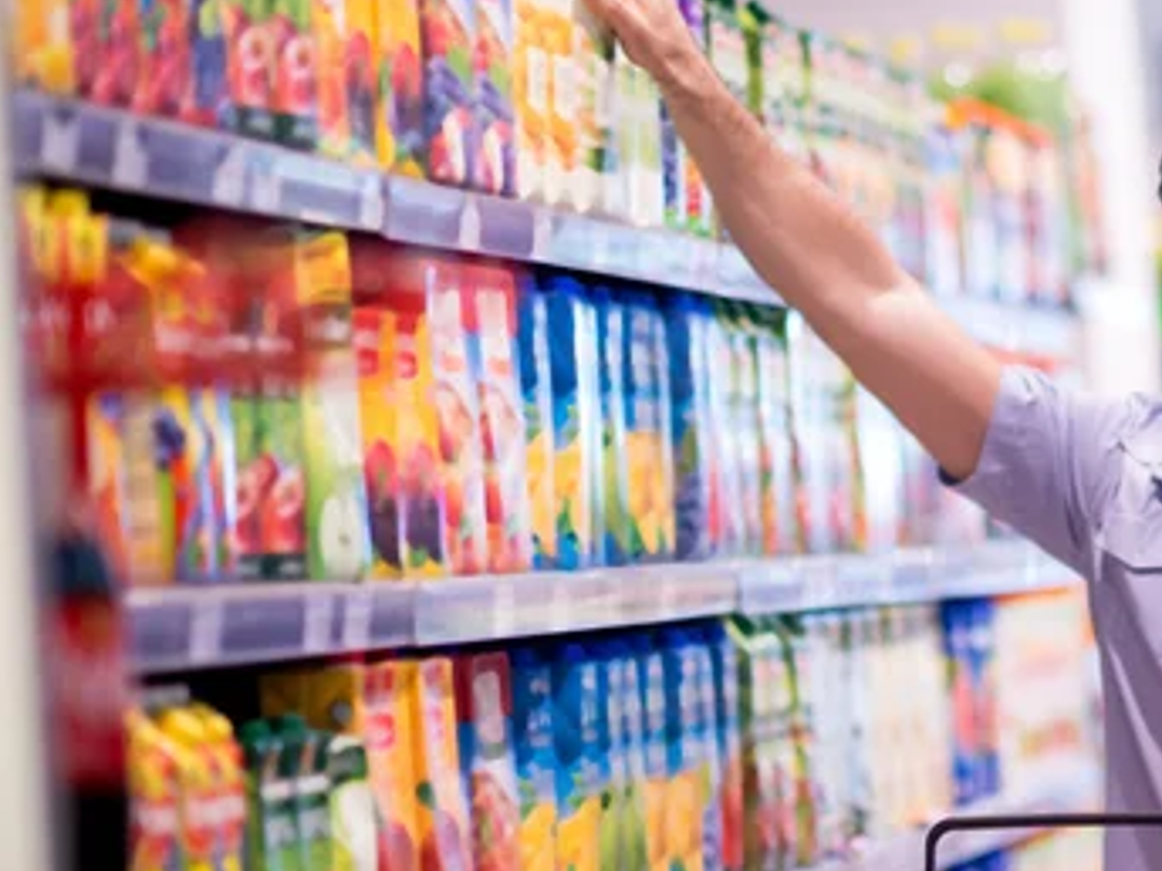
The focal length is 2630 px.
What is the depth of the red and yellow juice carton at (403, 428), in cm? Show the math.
Endpoints: (384, 244), (412, 576)
True span ≈ 33.7 cm
Span in pixels = sqrt((412 - 384)^2 + (576 - 244)^2) = 333 px
Depth = focal length * true span / span in pixels = 2630 * 33.7 / 333 = 266.2 cm
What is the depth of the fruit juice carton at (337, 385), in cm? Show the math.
Endpoints: (321, 231), (341, 582)
True span ≈ 33.5 cm
Span in pixels = sqrt((341 - 321)^2 + (582 - 231)^2) = 352 px
Depth = focal length * true span / span in pixels = 2630 * 33.5 / 352 = 250.3 cm
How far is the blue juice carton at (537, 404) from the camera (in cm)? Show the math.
Endpoints: (528, 274), (546, 570)
True span ≈ 33.1 cm
Span in pixels = sqrt((546 - 528)^2 + (570 - 274)^2) = 297 px
Depth = focal length * true span / span in pixels = 2630 * 33.1 / 297 = 293.1 cm
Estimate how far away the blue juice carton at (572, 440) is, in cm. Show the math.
Endpoints: (572, 278), (581, 568)
True span ≈ 33.3 cm
Span in pixels = sqrt((581 - 572)^2 + (568 - 278)^2) = 290 px
Depth = focal length * true span / span in pixels = 2630 * 33.3 / 290 = 302.0 cm
